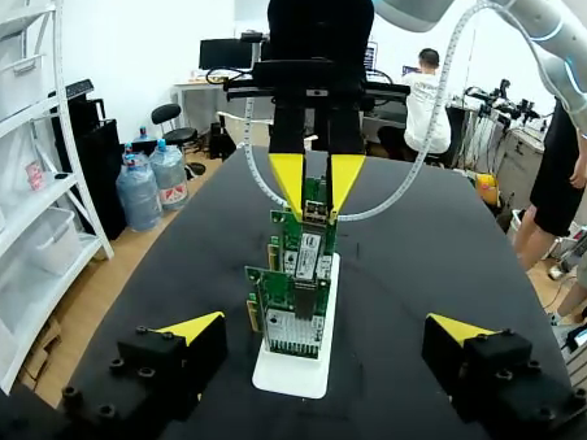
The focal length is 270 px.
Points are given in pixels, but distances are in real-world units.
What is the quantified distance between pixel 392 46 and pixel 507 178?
1811mm

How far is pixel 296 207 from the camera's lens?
0.162 m

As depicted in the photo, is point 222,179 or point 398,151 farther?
point 398,151

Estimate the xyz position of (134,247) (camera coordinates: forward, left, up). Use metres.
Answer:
(1.515, 1.011, -0.171)

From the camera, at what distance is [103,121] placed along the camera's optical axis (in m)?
1.357

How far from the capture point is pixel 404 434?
20.1cm

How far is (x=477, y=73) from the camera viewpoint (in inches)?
86.06

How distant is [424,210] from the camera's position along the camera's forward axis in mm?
539

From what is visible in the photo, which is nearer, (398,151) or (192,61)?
(398,151)

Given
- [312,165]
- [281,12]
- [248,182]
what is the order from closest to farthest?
[281,12] < [248,182] < [312,165]

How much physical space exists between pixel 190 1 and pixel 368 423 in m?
3.337

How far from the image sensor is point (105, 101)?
156.9cm

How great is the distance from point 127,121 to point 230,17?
1.808 metres

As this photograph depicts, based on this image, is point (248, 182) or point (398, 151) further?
point (398, 151)

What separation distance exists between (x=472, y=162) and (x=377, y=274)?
8.235 feet

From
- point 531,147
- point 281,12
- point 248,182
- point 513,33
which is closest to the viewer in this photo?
point 281,12

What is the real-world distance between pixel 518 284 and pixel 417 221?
0.242 m

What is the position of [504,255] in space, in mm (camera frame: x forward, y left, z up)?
(416, -410, -71)

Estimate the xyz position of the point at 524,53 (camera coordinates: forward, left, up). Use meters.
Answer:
(1.786, -2.501, 1.892)

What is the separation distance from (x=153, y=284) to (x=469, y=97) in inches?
112.51

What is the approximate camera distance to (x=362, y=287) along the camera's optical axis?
14.75 inches

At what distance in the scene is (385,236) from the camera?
0.468 meters

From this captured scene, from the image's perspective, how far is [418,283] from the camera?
37.6 centimetres
